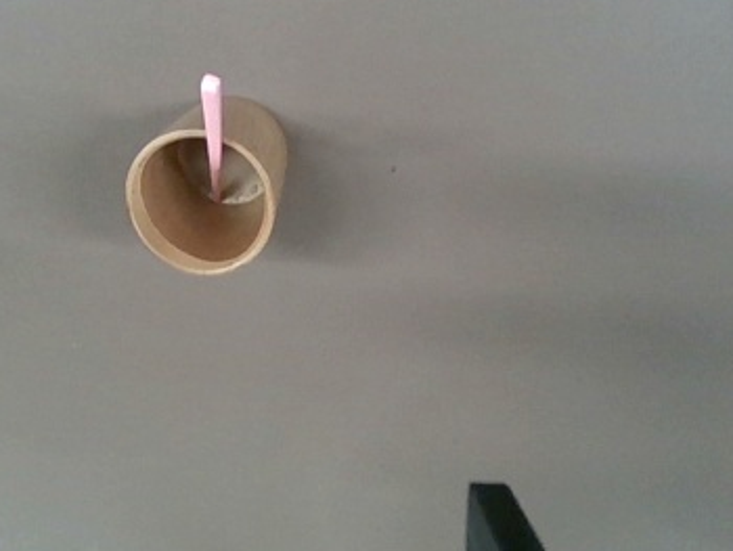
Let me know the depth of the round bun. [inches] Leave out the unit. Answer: no round bun in view
what is distance between the spot at column 243, row 195 and the spot at column 445, row 317
[inches] Leave out the unit. Answer: 6.7
holder visible? (Y/N) Answer: Y
Let me check the distance from the chopstick at column 212, row 128 to the spot at column 574, row 533. [inches] Leave out the unit. Answer: 17.3
